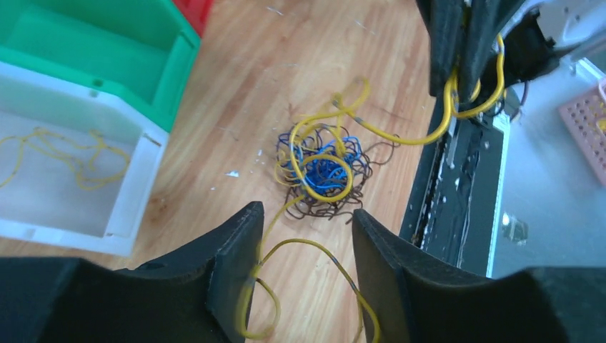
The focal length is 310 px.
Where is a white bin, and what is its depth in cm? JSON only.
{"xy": [56, 214], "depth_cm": 27.4}
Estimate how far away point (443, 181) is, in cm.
47.1
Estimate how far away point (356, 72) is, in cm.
46.6
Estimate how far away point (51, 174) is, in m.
0.28
